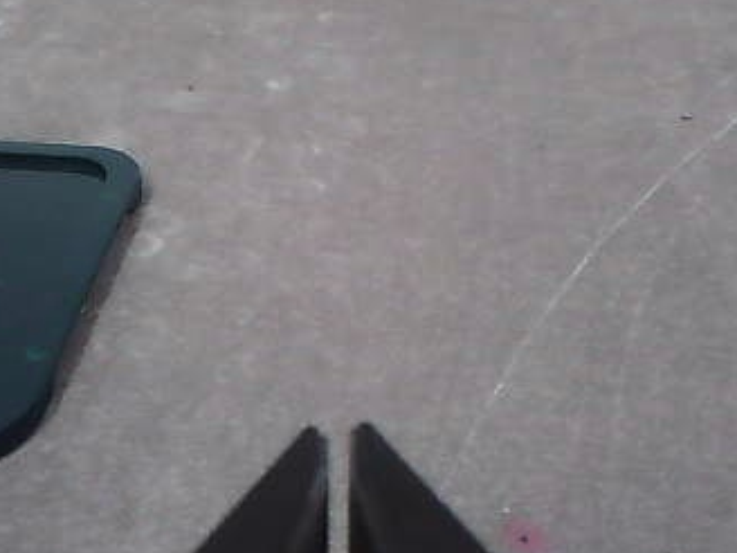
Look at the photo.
1. Between the point at 246,336 and the point at 733,180, what's closest to the camera?
the point at 246,336
2. I need to know if the point at 270,347 is closer than 5 inches to the camera. Write 1 for yes and 0 for no.
0
3. What is the distance between the camera and the point at 621,183? Answer in inches.
16.2 inches
4. Tell me the distance between the point at 246,336 and the point at 270,347. Answer in inches.
0.4 inches
